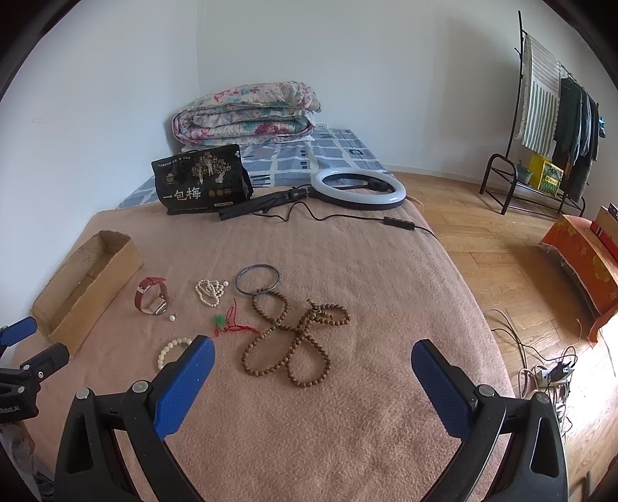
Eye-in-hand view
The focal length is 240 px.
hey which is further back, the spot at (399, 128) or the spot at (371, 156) spot at (399, 128)
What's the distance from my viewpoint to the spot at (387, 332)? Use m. 0.291
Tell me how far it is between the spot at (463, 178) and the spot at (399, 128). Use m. 0.744
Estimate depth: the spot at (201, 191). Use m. 0.484
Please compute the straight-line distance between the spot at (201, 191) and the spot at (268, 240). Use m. 0.217
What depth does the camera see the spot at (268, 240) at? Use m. 0.437
